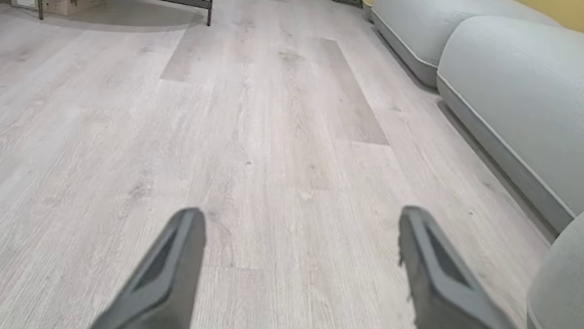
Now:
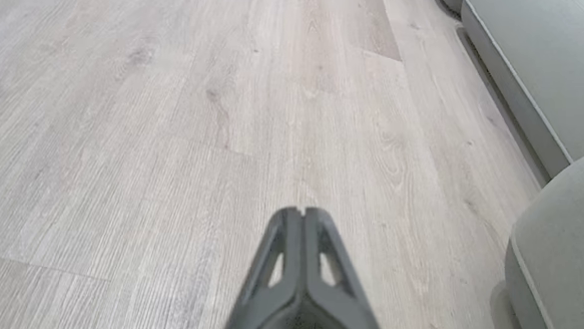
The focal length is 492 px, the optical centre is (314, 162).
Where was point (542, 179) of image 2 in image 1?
[549, 236]
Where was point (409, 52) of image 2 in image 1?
[396, 135]
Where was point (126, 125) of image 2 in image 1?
[134, 263]
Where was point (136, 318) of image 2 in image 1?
out of view
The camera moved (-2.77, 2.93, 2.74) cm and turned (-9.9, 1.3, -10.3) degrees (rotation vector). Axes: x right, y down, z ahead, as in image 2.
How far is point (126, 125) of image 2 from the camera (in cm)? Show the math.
In image 1: (134, 263)
Lens distortion: small
With the camera's turn undone = (134, 263) rotated by (9.9, -1.3, 10.3) degrees = (116, 143)
Disparity in y = 143 - 125 = 18 px
Pixels from centre = 143 - 162 = -19 px
Depth = (focal length * move down - pixels from centre * move ahead) / disparity = (492 * 2.93 - (-19) * 2.74) / 18 = (1441.56 - (-52.06)) / 18 = 1493.62 / 18 = 83.0 cm
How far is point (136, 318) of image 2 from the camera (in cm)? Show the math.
In image 1: out of view, so can't triangulate
Depth by eye ~ 58.4 cm
